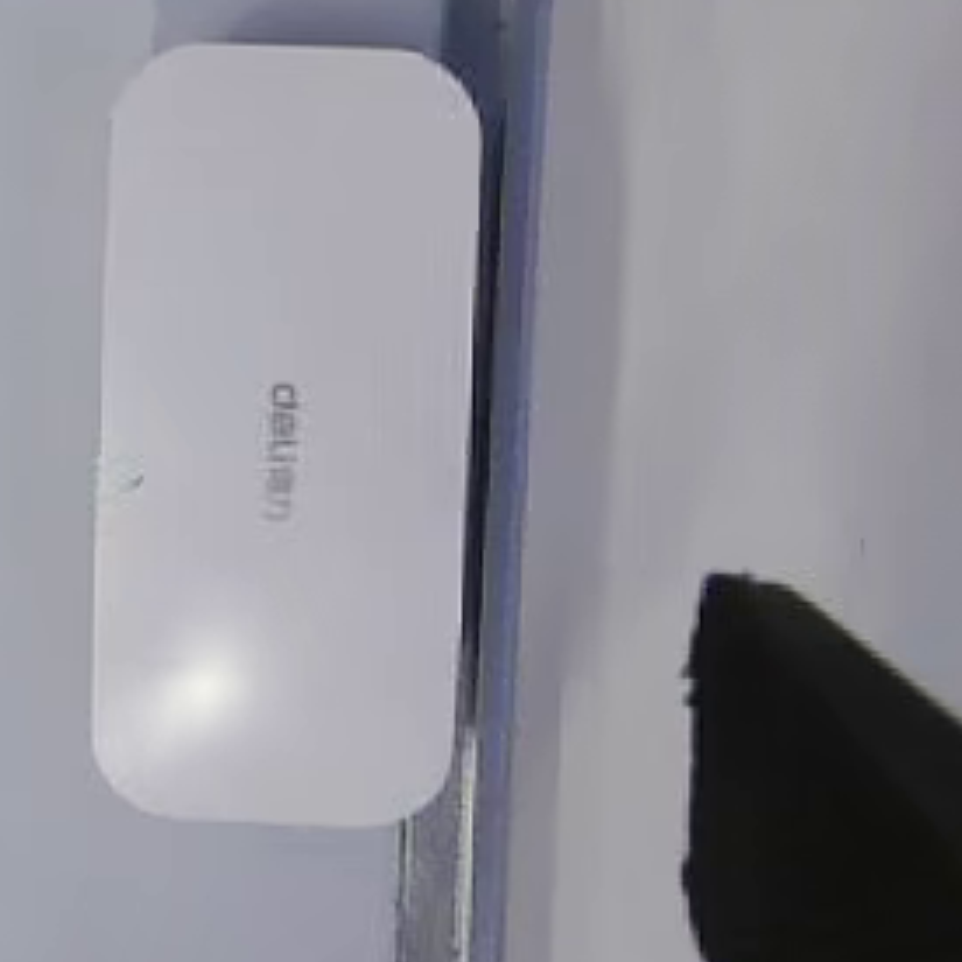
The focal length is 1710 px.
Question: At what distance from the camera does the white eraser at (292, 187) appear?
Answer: Around 11.1 inches.

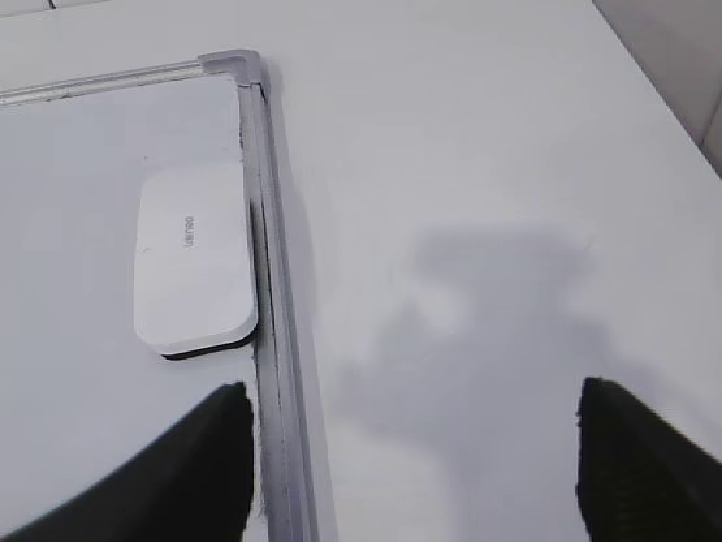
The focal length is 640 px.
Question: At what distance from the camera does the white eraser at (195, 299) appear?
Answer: Around 13.1 inches.

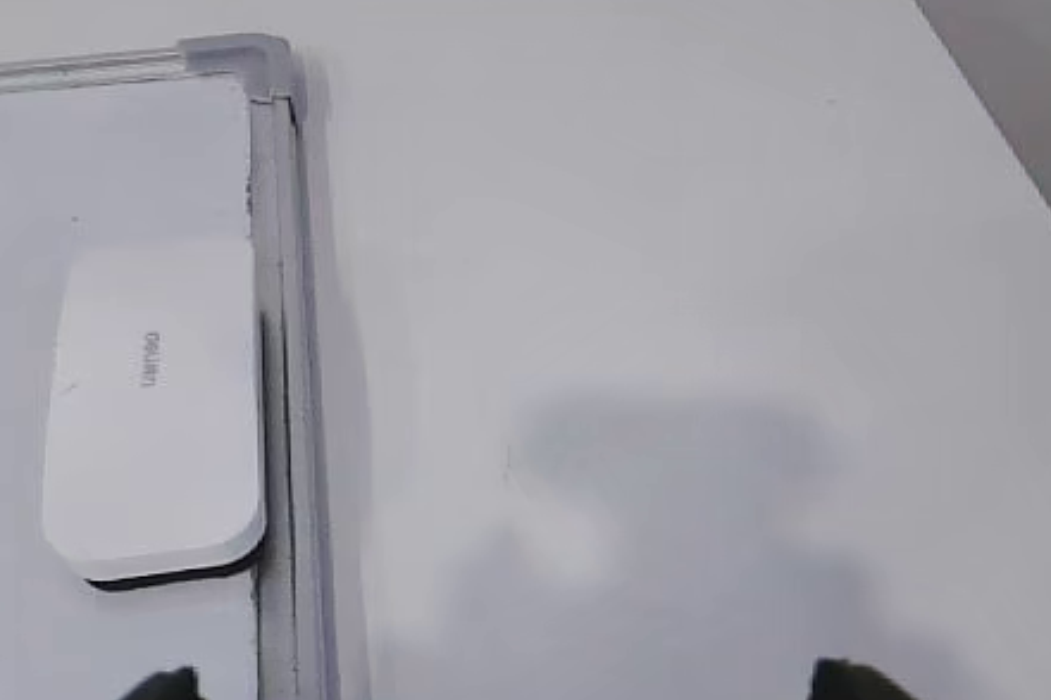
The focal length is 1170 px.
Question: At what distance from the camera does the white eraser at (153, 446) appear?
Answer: Around 13.4 inches.

